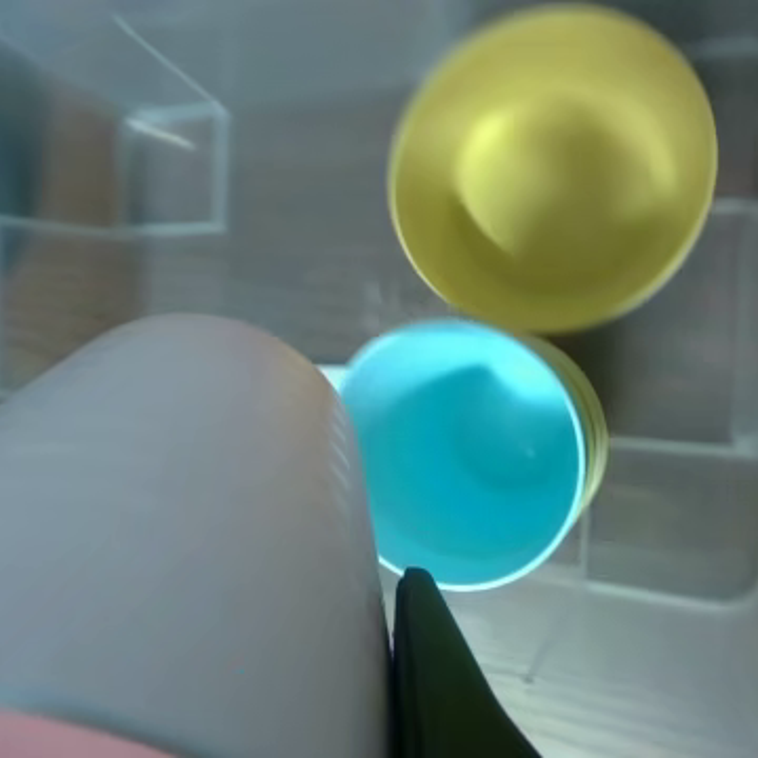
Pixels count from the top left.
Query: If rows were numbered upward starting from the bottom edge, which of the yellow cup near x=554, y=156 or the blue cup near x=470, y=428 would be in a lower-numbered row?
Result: the blue cup
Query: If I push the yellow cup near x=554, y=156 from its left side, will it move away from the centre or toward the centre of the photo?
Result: away from the centre
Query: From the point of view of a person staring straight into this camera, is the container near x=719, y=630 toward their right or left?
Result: left
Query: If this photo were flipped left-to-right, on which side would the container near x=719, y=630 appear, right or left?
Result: left
